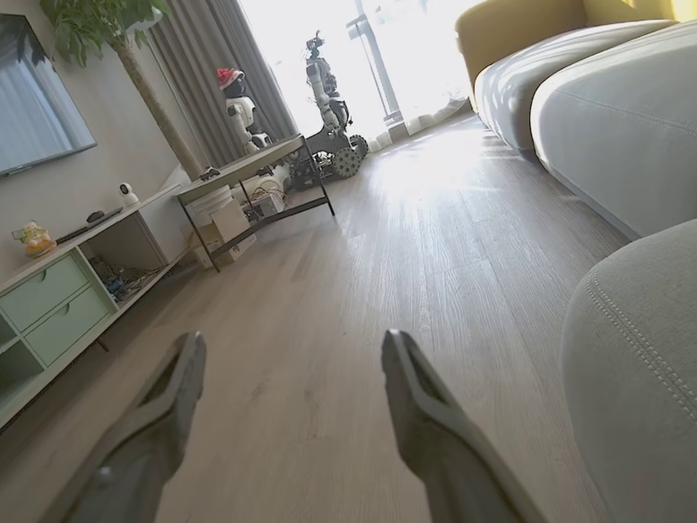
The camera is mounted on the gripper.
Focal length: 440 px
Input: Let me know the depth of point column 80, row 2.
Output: 253.3 centimeters.
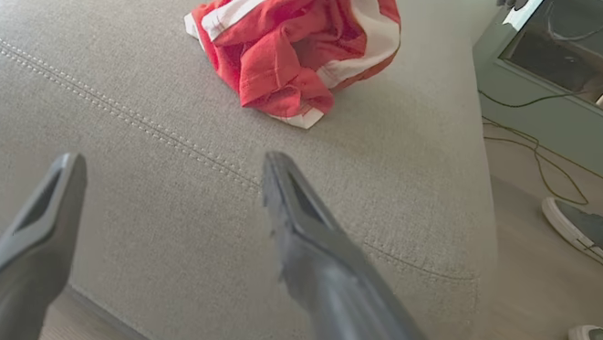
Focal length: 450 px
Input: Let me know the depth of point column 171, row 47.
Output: 39.5 centimeters.
